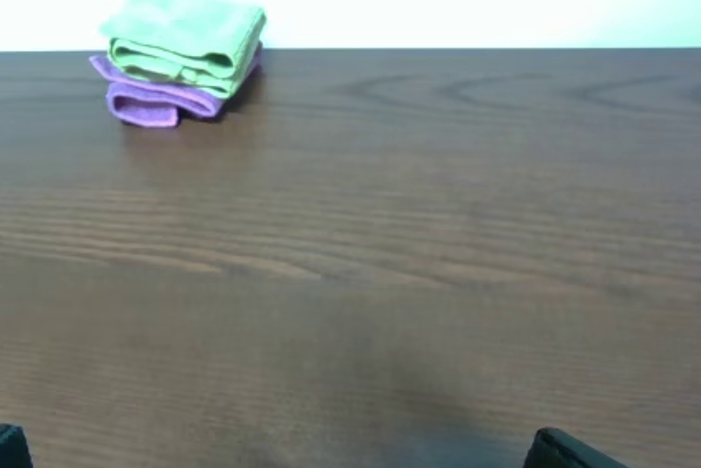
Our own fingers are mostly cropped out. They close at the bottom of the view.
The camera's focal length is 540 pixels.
Is the cloth at (185, 35) less than 40 inches from where the fingers end? True or false? True.
